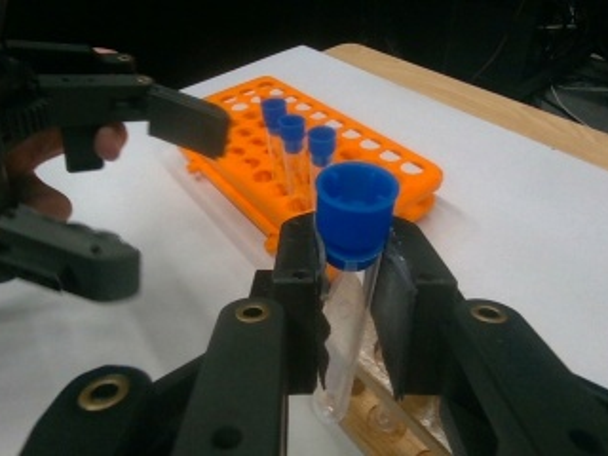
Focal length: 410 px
0.2 metres — is the blue-capped tube at (344, 314) closer than that to the camera?
Yes.
Is point (356, 268) at less than 0.033 metres from the camera?
No.
For this image, determine the depth of point (6, 228).
The distance between the camera and point (6, 228) comes out to 0.117 metres.
I'm trying to figure out how much farther back point (542, 139) is than point (92, 342). Any idea?
Measured from the camera, point (542, 139) sits behind point (92, 342) by 0.165 metres.
From the camera's point of view, is point (126, 261) more than 0.2 metres away?
No.
camera distance: point (99, 23) less than point (325, 84)?
No.
